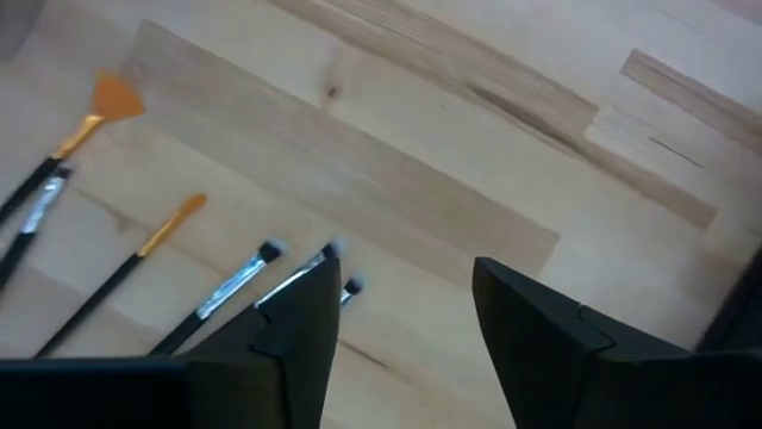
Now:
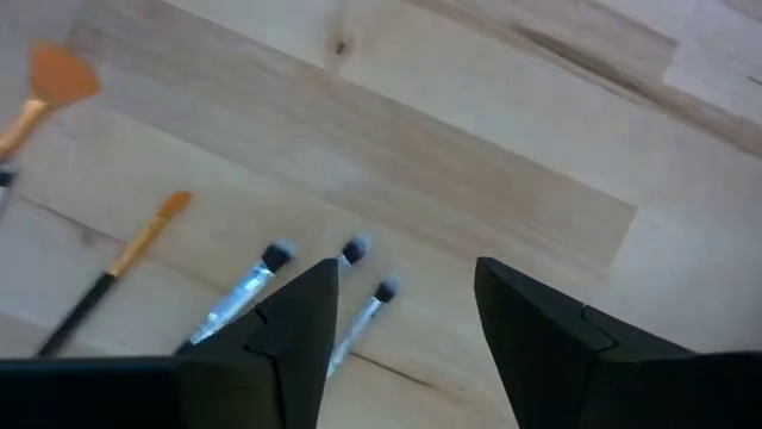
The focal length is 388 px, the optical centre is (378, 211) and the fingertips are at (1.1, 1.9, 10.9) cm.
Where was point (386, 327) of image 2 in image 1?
[354, 315]
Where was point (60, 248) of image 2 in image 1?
[100, 232]
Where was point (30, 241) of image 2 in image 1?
[78, 223]
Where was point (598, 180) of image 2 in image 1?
[530, 211]
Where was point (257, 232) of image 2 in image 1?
[256, 231]
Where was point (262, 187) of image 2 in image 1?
[263, 196]
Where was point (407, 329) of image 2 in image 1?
[372, 318]
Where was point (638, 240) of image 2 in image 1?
[561, 260]
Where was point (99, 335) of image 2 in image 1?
[125, 301]
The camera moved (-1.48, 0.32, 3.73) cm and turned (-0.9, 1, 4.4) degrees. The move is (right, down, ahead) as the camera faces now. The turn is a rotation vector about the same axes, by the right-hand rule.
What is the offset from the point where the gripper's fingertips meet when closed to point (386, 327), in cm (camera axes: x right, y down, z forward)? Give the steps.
Match in image 1: (354, 315)
Lens distortion: small
Corrected for the turn = (354, 315) rotated by (0.9, -1, -4.4) degrees = (355, 310)
Shift in x = 355 - 386 = -31 px
Pixels from centre = 355 - 378 = -23 px
Depth = (focal length * move right - pixels from centre * move ahead) / shift = (388 * (-1.48) - (-23) * 3.73) / (-31) = (-574.24 - (-85.79)) / (-31) = -488.45 / (-31) = 15.8 cm
Right of the camera = (x - centre x) * depth / focal length = (386 - 378) * 15.8 / 388 = 0.3 cm
Down from the camera = (y - centre y) * depth / focal length = (327 - 211) * 15.8 / 388 = 4.7 cm
Offset = (right, down, depth) - fingertips = (0.3, 4.7, 15.8) - (1.1, 1.9, 10.9) = (-0.8, 2.8, 4.9) cm
Between the fingers? no
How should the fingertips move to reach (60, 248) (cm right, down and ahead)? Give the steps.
Match in image 1: (100, 232)
Lens distortion: small
Corrected for the turn = (100, 232) rotated by (0.9, -1, -4.4) degrees = (92, 248)
Shift in x = 92 - 60 = 32 px
Pixels from centre = 92 - 378 = -286 px
Depth = (focal length * move right - pixels from centre * move ahead) / shift = (388 * (-1.48) - (-286) * 3.73) / 32 = (-574.24 - (-1066.78)) / 32 = 492.54 / 32 = 15.4 cm
Right of the camera ≈ -12.8 cm
Down from the camera ≈ 1.5 cm
Offset = (right, down, depth) - fingertips = (-12.8, 1.5, 15.4) - (1.1, 1.9, 10.9) = (-13.9, -0.4, 4.5) cm
Between the fingers? no
